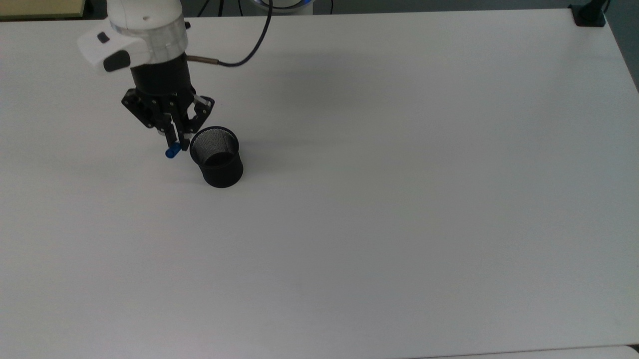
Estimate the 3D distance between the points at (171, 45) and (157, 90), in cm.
7.2
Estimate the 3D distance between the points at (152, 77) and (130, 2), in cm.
10.4
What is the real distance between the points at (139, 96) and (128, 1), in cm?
17.2
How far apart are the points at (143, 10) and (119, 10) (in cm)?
2.8
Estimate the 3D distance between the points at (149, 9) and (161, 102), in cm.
16.1
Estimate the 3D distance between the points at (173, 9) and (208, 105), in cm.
15.3
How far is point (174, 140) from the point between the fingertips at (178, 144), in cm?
1.0
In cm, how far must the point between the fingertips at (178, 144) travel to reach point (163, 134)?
3.2
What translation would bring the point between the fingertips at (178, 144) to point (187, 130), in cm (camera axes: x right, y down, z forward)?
2.5, -1.9, -3.7
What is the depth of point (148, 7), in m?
0.508
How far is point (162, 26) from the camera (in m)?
0.531
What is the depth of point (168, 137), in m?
0.699
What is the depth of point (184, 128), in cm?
67.8
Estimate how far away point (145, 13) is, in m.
0.512
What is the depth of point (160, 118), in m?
0.661
